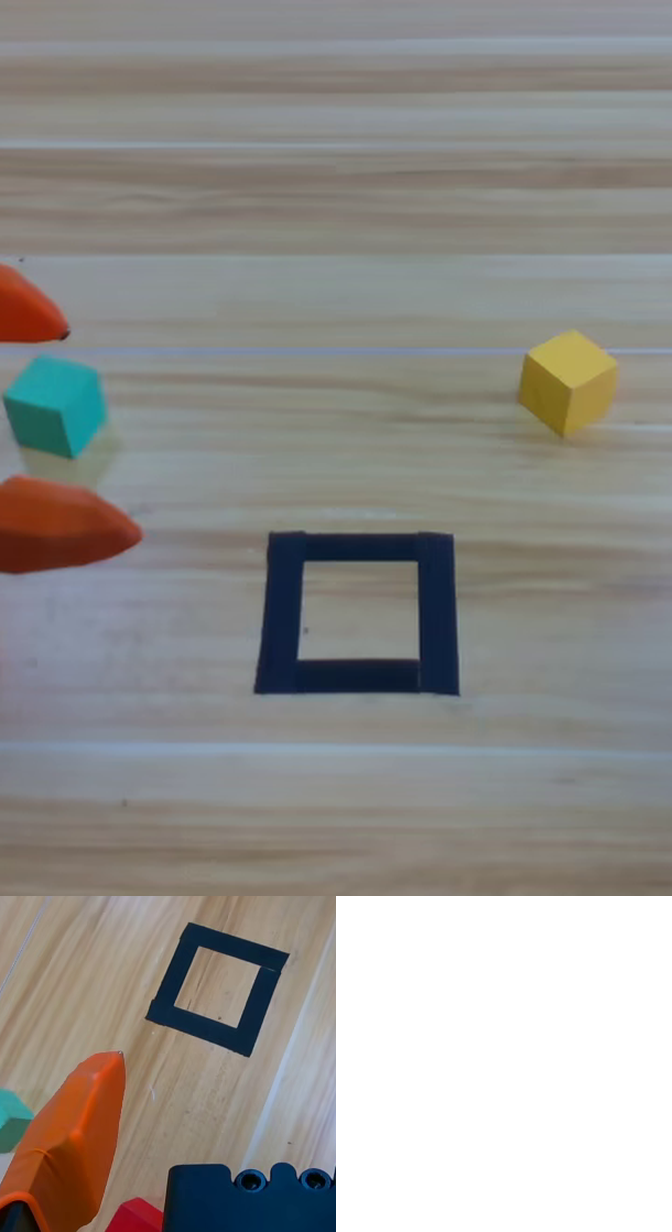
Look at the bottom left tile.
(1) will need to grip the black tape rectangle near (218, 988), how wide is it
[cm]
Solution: 10.1
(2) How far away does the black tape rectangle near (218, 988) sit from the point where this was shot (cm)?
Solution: 39.5
